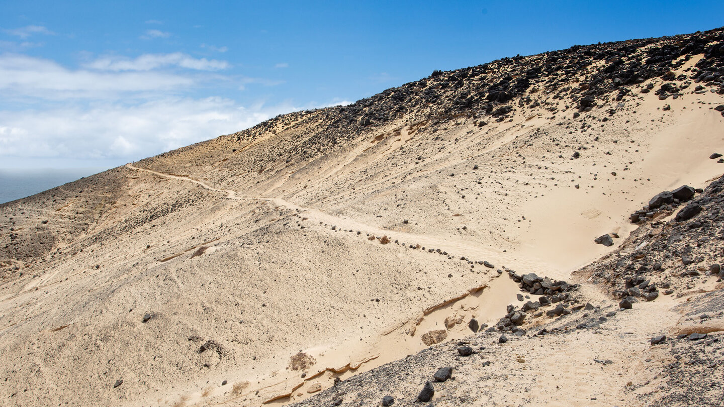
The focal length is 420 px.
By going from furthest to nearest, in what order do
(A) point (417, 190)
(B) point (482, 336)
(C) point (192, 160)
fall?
(C) point (192, 160)
(A) point (417, 190)
(B) point (482, 336)

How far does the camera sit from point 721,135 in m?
16.1

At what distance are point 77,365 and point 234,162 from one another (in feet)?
83.0

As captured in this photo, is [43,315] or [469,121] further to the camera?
[469,121]

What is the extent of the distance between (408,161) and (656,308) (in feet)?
51.9

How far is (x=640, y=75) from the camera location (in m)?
20.7

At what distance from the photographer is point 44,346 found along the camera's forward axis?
1129 centimetres

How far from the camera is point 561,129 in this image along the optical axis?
63.0 feet

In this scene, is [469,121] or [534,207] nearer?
[534,207]

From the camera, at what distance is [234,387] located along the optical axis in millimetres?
9141

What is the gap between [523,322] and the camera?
29.9ft

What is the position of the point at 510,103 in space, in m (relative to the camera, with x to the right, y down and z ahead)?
(8.75, -5.91, 24.47)

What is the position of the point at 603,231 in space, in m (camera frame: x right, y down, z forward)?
(7.79, 0.90, 13.39)

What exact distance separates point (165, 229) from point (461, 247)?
57.3ft

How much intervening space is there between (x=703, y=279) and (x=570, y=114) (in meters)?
14.1

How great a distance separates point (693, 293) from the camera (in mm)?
7816

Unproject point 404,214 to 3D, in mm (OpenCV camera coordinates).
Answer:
(1561, 397, 15258)

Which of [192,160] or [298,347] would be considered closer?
[298,347]

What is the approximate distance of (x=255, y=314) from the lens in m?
11.1

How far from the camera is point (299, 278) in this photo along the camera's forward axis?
1217cm

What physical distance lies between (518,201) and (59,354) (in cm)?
1498

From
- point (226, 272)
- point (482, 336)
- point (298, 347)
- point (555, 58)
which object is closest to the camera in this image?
point (482, 336)

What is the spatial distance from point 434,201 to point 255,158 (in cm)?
2168
